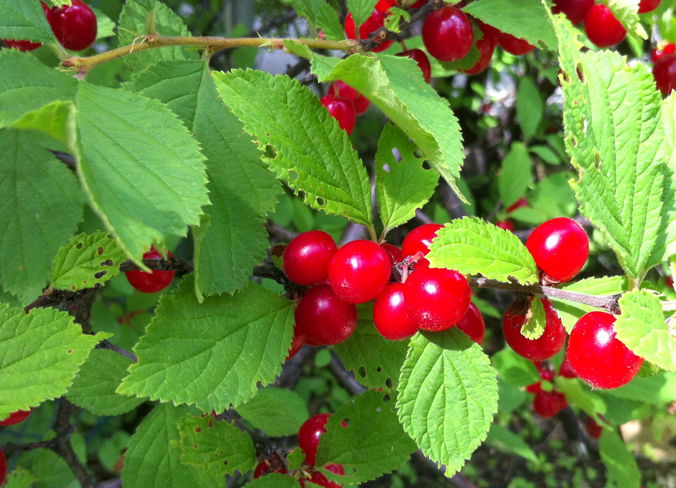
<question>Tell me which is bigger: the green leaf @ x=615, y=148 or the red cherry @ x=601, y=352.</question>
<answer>the green leaf</answer>
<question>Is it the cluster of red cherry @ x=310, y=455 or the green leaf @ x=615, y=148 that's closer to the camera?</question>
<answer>the green leaf</answer>
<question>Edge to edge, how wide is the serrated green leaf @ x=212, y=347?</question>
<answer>about 23 mm</answer>
